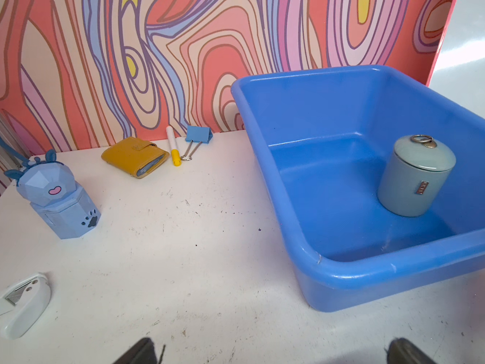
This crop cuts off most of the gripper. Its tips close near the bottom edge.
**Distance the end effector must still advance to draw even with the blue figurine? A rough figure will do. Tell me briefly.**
Something like 225 mm.

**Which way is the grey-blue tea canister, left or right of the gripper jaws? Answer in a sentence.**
Pretty sure it's right.

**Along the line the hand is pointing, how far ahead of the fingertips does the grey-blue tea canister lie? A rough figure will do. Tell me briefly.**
248 mm forward.

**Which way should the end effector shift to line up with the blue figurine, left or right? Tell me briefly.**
The blue figurine? left.

